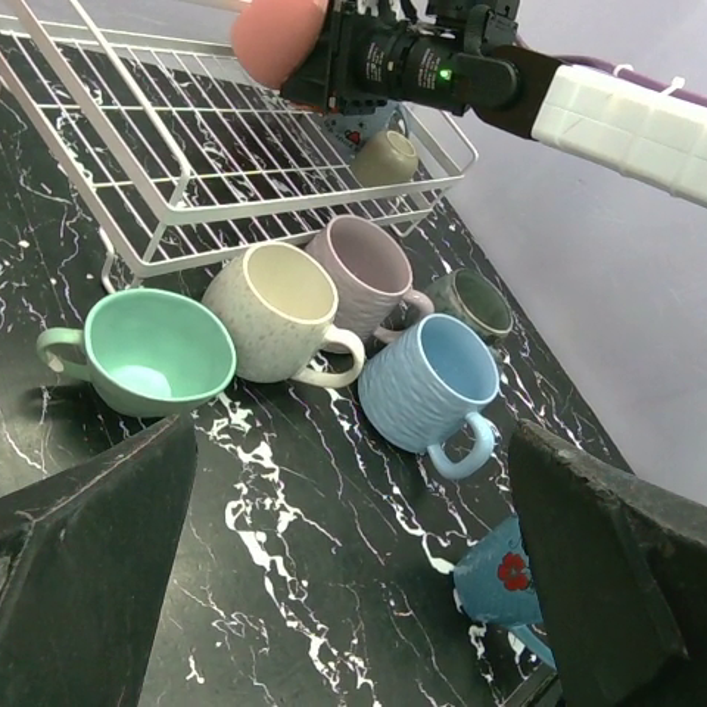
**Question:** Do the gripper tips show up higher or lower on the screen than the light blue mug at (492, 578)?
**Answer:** Higher.

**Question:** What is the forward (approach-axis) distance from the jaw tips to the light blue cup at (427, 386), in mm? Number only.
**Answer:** 199

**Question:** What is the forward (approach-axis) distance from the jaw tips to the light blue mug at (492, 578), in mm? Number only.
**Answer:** 66

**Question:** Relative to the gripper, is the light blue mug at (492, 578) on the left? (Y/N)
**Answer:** N.

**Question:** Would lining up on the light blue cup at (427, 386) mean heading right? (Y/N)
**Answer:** Y.

